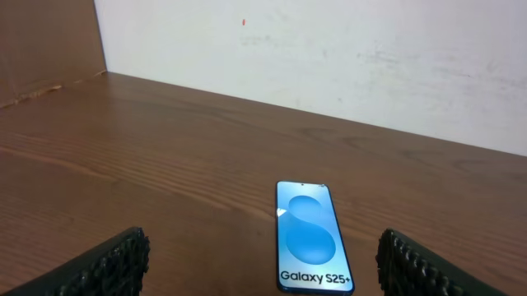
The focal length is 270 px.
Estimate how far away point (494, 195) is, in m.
0.426
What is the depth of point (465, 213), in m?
0.379
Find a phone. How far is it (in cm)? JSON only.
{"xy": [314, 271], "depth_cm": 26.3}
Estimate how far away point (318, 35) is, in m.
0.532
